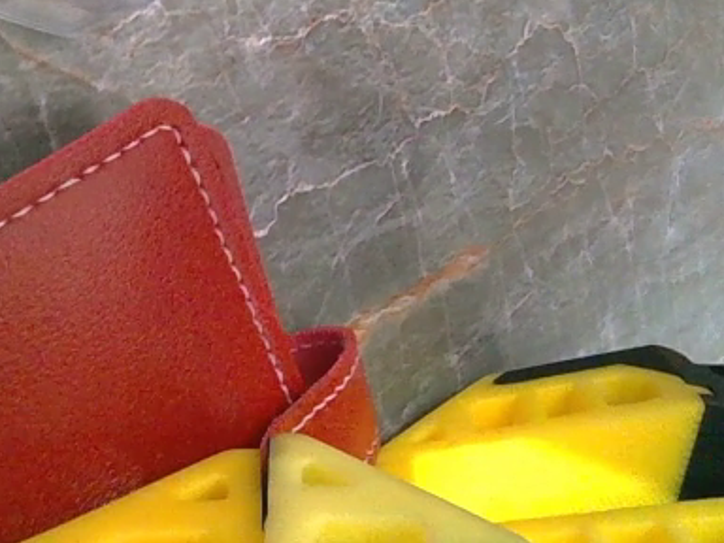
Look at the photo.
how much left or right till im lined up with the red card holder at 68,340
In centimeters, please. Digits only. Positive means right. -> -2.4
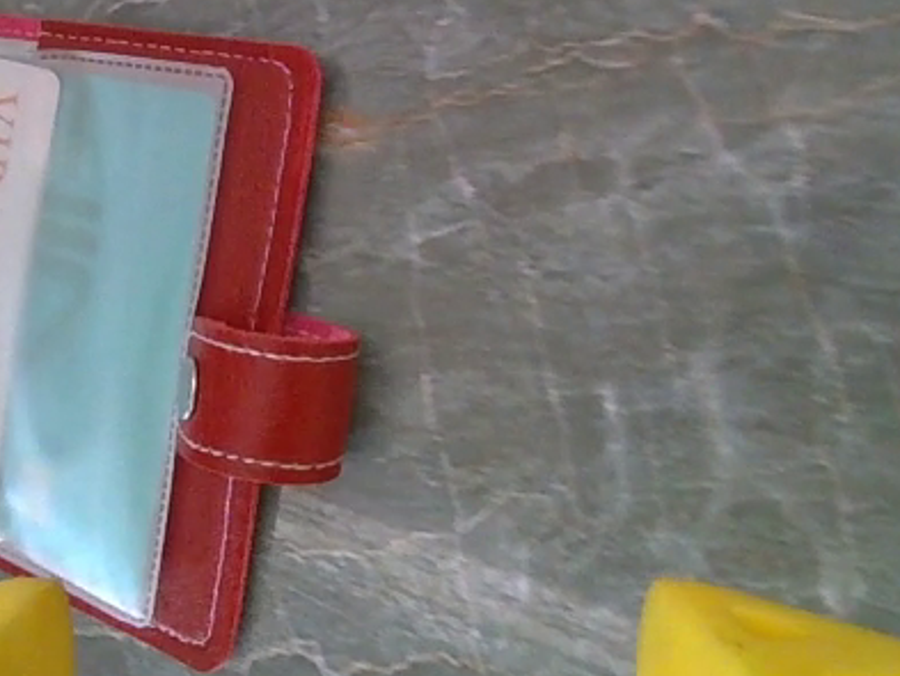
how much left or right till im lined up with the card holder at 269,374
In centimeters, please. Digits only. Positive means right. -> -1.3
